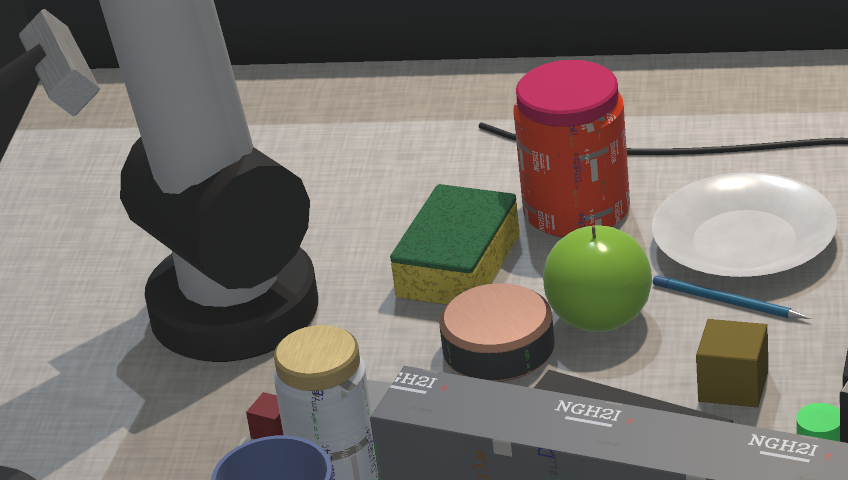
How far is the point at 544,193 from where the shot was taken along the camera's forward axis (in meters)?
1.92

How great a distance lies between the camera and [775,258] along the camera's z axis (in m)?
1.88

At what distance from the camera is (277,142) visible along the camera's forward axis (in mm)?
2109

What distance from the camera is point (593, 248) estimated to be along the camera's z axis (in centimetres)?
179.8

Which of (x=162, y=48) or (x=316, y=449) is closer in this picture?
(x=316, y=449)

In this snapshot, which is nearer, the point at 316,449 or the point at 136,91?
the point at 316,449

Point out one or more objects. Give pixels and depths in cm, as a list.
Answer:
- block (264, 417): 175.3 cm
- sponge (454, 243): 188.2 cm

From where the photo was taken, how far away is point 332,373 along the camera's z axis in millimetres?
1611

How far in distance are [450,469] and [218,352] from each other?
41.0cm

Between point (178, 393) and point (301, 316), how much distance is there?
0.11m

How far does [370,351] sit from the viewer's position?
1.85 m

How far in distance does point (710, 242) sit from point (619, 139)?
4.28 inches

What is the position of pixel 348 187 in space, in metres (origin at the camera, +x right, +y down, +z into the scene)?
(-0.064, -0.044, 2.038)

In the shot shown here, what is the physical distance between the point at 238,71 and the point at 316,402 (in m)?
0.66

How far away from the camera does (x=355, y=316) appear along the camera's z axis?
1885 millimetres

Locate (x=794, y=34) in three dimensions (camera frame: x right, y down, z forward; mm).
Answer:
(330, -183, 2153)

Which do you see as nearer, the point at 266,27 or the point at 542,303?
the point at 542,303

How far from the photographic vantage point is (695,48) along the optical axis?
2.17m
